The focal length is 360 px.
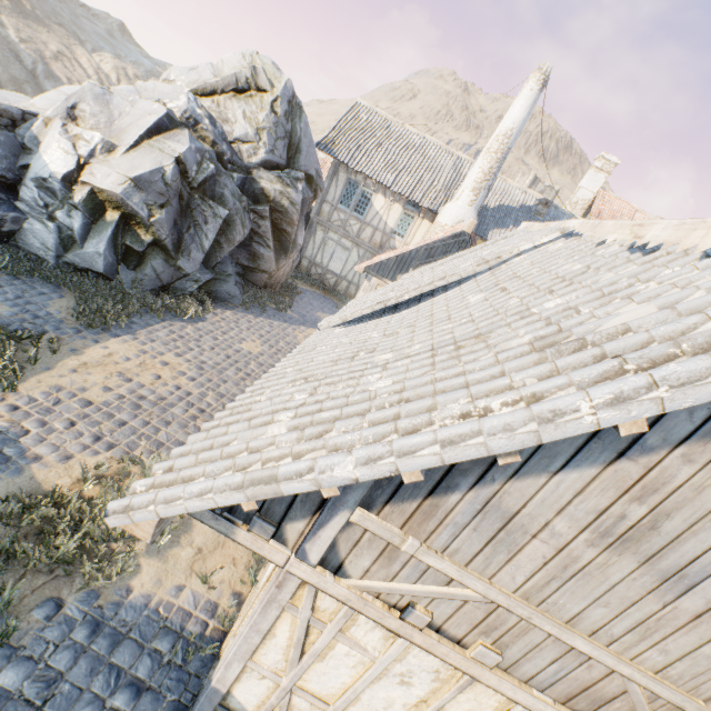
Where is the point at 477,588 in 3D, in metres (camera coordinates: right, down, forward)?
(0.69, 1.32, 2.01)

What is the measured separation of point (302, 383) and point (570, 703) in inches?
111

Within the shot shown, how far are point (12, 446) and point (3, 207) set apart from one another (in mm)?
6849

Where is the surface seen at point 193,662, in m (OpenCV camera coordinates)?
(-1.83, 3.48, 4.03)

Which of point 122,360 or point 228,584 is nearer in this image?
point 228,584

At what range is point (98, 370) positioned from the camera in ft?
22.9

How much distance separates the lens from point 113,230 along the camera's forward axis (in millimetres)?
9414

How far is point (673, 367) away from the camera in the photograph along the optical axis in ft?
4.13

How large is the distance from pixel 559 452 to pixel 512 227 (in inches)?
698

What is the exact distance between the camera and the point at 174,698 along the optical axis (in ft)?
12.2

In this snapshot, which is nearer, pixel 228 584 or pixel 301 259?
pixel 228 584

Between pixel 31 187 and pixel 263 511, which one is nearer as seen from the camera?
pixel 263 511

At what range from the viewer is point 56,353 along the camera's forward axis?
6.82m

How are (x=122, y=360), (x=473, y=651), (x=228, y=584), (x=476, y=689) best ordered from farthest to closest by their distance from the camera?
(x=122, y=360), (x=228, y=584), (x=476, y=689), (x=473, y=651)

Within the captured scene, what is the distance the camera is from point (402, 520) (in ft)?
6.56

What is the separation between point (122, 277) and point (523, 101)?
15714mm

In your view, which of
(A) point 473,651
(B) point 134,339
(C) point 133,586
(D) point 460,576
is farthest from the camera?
(B) point 134,339

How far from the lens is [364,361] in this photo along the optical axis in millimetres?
3312

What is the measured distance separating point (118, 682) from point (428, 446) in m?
4.55

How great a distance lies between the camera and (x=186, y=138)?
33.8 feet

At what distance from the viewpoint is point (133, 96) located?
411 inches

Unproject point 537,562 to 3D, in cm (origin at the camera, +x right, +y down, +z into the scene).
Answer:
(97, 111, 191)

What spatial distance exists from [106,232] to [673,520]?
11791mm
